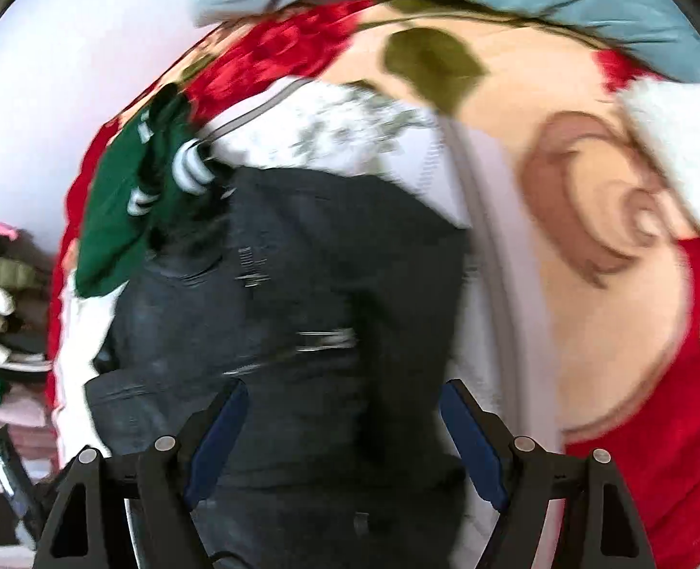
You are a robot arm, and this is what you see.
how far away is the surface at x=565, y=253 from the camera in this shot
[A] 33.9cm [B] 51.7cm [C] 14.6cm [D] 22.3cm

[C]

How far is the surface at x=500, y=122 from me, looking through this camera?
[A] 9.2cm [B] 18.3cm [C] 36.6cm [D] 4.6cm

[B]

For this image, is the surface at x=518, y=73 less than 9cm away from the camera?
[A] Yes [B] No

[B]

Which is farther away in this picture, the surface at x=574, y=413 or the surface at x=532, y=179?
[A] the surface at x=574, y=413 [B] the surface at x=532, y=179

[B]

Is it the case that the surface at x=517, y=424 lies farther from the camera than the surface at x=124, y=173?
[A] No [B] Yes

[A]

